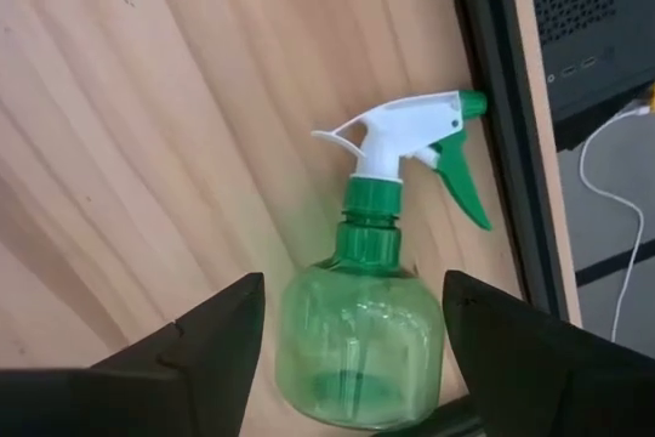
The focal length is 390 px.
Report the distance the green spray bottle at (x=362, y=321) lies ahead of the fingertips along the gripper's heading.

Roughly 0.06 m ahead of the tips.

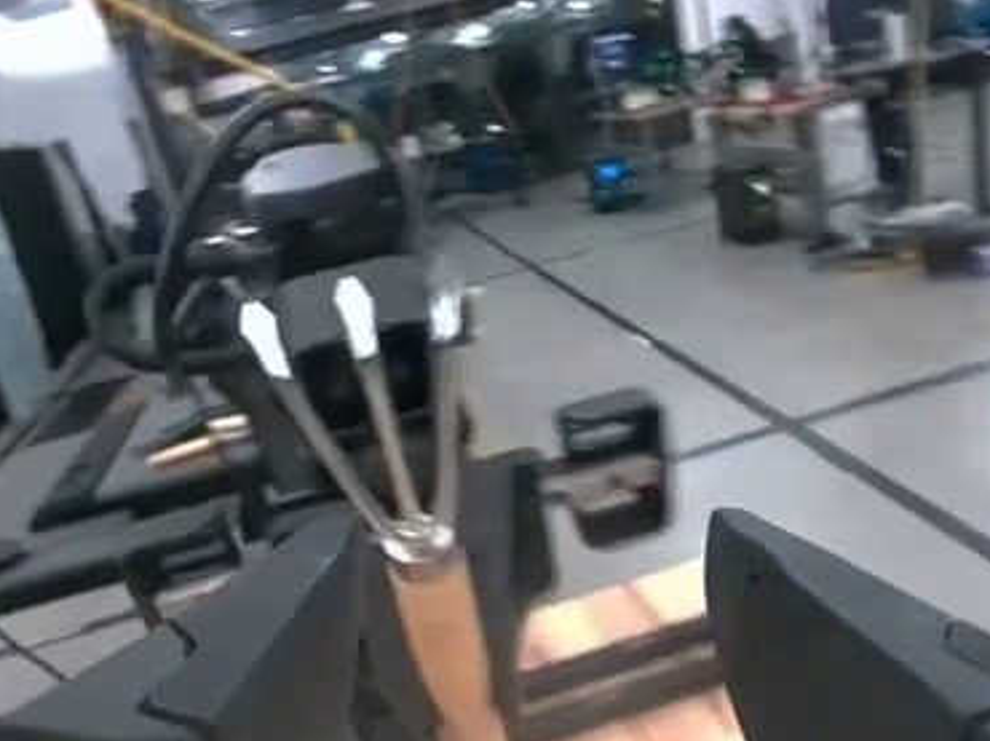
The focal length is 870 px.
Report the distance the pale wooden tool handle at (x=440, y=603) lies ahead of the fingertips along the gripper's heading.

Roughly 0.07 m ahead of the tips.

